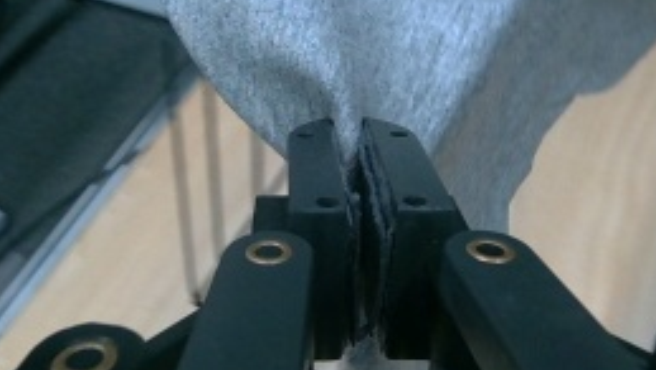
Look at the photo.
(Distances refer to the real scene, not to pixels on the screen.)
range the spot at x=292, y=74 to the spot at x=203, y=285 - 314 mm
the spot at x=631, y=112 observed depth - 405 mm
the spot at x=69, y=163 range from camera - 1400 mm
distance from the spot at x=69, y=163 to the spot at x=34, y=87 - 360 mm
the spot at x=411, y=325 z-depth - 90 mm
depth to the spot at x=292, y=74 - 120 mm
